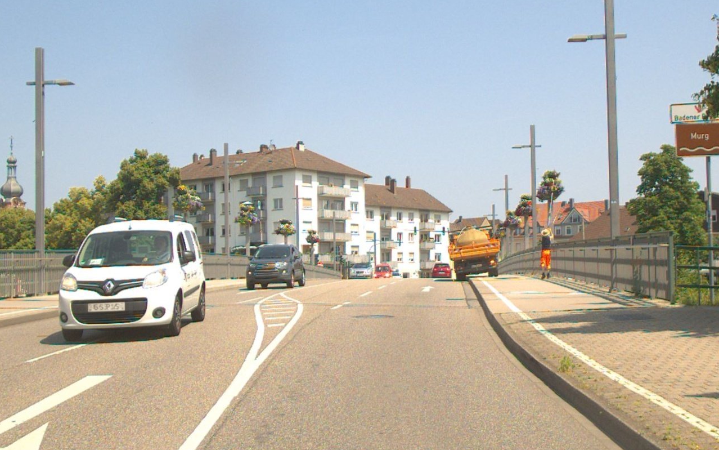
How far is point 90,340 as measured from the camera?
1369cm

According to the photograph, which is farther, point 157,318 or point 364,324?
point 364,324

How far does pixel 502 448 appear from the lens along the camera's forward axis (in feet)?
21.4

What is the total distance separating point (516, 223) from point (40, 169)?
129 feet

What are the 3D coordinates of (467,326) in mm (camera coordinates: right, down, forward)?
(1794, 1609, 15113)

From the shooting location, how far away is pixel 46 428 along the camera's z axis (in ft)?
23.1

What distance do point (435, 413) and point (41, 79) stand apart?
2268 cm

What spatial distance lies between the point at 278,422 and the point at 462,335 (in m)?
6.95

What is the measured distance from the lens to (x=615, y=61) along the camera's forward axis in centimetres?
2233

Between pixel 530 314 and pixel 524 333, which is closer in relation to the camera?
pixel 524 333

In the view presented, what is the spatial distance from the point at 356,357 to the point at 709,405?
482 cm

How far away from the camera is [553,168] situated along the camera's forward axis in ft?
119

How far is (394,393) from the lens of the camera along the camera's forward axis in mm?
8671

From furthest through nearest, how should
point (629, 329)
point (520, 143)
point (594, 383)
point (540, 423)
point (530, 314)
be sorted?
1. point (520, 143)
2. point (530, 314)
3. point (629, 329)
4. point (594, 383)
5. point (540, 423)

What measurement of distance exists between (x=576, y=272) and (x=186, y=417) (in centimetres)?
2337

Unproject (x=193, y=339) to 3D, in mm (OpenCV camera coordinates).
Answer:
(-2432, 1594, 13314)

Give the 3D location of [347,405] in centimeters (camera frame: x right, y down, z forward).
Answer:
(-10, 154, 816)

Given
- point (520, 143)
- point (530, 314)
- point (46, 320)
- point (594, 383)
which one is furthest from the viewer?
point (520, 143)

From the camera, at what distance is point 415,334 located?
13.8 metres

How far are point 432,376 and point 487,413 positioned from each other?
2.09m

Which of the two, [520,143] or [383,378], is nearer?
[383,378]

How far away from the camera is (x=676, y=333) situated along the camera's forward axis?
11.7 meters

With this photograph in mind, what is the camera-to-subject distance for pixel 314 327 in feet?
49.1
